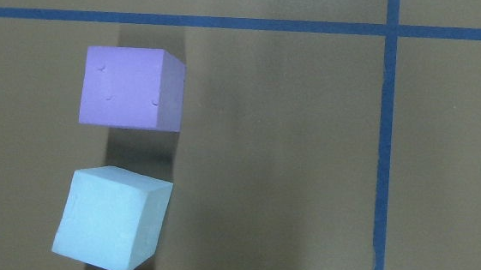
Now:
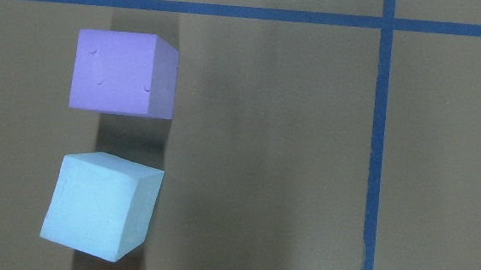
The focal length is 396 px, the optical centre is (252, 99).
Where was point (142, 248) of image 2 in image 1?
[153, 260]
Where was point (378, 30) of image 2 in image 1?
[382, 37]
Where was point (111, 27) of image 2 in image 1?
[119, 44]
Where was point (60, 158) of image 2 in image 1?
[70, 173]
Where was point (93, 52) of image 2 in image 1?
[101, 68]
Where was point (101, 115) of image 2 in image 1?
[110, 129]
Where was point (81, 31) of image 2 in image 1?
[90, 48]
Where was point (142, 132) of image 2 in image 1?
[151, 145]
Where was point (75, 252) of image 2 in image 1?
[86, 266]
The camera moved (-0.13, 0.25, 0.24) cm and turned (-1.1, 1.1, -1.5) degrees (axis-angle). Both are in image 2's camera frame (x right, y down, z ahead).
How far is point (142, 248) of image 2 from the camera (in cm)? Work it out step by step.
In image 1: (153, 260)
Lens distortion: small
With the camera's turn undone = (153, 260) rotated by (1.1, -1.1, 1.5) degrees = (142, 249)
Shift in y = 249 - 248 = 1 px, too small to triangulate
Depth by eye ≈ 33.7 cm
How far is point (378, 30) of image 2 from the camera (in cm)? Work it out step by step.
In image 1: (382, 37)
Lens distortion: small
With the camera's turn undone = (382, 37) rotated by (1.1, -1.1, 1.5) degrees = (376, 33)
Shift in y = 33 - 30 = 3 px, too small to triangulate
Depth by eye ≈ 33.8 cm
